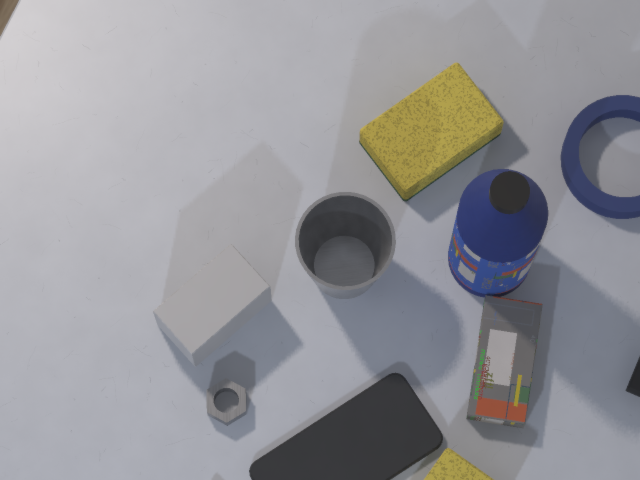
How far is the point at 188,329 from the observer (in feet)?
6.331

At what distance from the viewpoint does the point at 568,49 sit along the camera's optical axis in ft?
6.706

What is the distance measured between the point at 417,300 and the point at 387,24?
9.54 inches

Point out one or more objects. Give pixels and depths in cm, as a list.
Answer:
- phone (358, 439): 195.8 cm
- nut (223, 388): 196.1 cm

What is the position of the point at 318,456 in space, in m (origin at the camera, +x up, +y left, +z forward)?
(-0.177, 0.001, 1.955)

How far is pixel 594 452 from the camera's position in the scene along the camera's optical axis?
196.4 centimetres

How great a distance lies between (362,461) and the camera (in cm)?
195.4

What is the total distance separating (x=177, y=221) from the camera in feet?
6.591

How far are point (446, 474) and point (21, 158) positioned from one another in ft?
1.470

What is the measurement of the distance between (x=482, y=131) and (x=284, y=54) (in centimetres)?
18.6

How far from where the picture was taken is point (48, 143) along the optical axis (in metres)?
2.025

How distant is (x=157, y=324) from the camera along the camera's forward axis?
198.4cm

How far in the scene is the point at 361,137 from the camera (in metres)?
1.999

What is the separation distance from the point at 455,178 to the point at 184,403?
0.296 metres

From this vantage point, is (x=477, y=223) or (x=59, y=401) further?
(x=59, y=401)

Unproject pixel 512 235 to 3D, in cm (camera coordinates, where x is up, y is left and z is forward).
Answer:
(0.3, -14.7, 182.5)

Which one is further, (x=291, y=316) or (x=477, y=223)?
(x=291, y=316)
